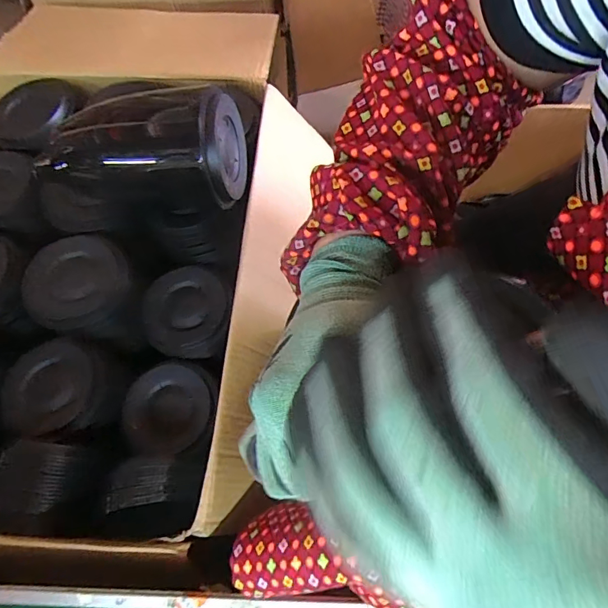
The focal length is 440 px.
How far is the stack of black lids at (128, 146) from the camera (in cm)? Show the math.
Edge pixels: (34, 163), (248, 178)
Physical size ≈ 23.7 cm
Apparent size = sqrt((248 - 34)^2 + (178 - 163)^2) = 215 px
Distance = focal length * physical size / apparent size = 440 * 23.7 / 215 = 48.5 cm
